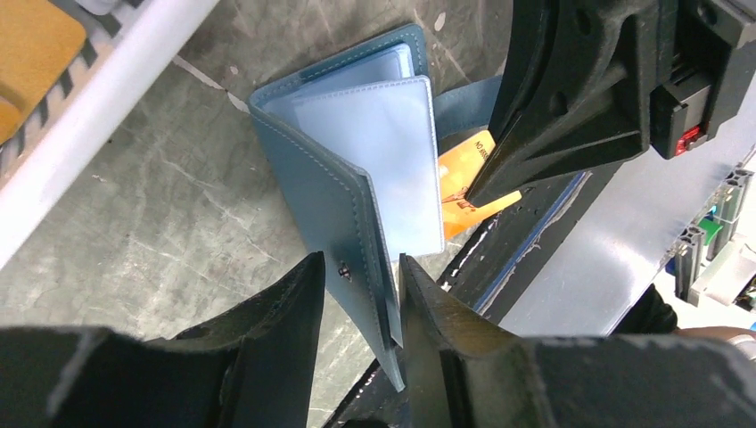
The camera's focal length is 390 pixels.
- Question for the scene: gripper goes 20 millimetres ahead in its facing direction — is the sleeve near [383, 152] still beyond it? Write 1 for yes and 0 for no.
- 1
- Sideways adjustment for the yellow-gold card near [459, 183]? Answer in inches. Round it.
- Right: 2 inches
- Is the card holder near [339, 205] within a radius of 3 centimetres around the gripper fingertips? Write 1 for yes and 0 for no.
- 0
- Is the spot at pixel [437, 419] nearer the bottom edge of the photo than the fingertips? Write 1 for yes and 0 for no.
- 1
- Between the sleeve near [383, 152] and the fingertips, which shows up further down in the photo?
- The fingertips
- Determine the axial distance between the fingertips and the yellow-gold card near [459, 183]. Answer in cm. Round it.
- 5 centimetres
